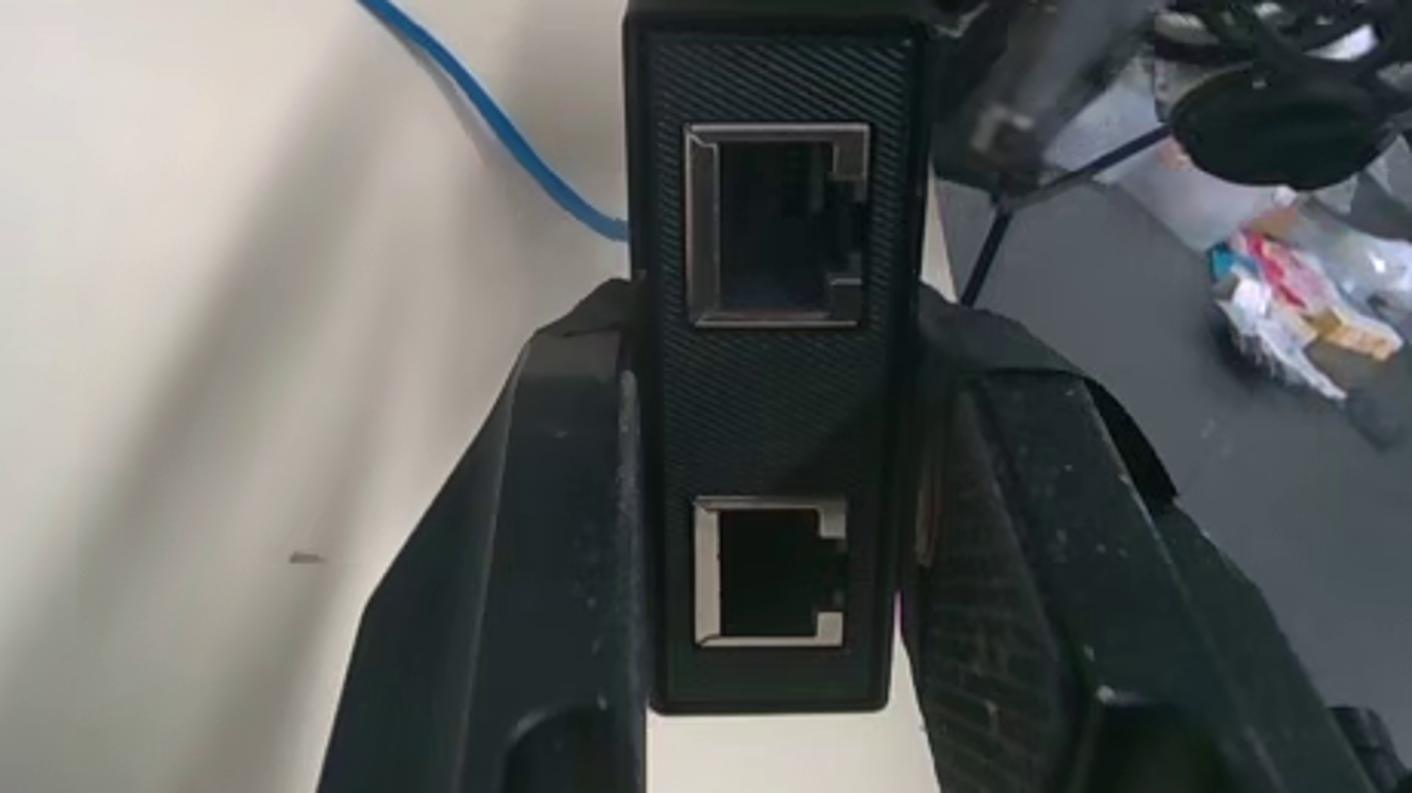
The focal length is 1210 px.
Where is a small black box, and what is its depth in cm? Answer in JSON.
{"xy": [776, 35], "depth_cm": 7.9}
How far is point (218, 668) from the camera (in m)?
0.193
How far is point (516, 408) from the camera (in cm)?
7.4
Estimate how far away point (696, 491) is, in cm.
8.7
